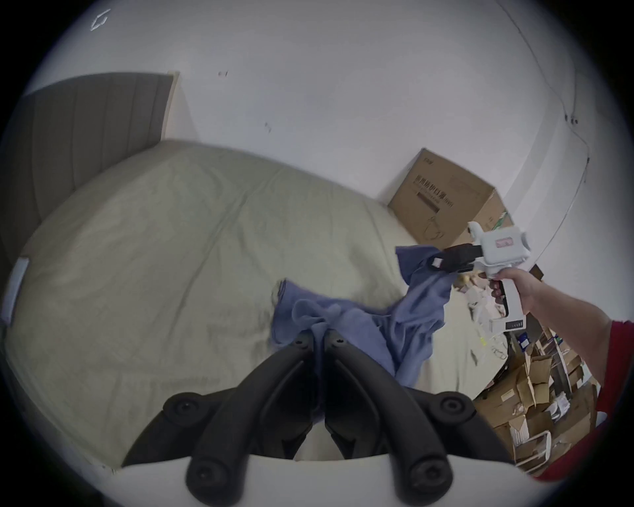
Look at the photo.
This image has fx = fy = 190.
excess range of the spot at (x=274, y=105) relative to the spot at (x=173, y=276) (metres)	0.483
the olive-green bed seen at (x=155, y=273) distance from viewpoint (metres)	0.234
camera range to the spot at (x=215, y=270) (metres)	0.298
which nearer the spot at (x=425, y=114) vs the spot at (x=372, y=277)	spot at (x=372, y=277)
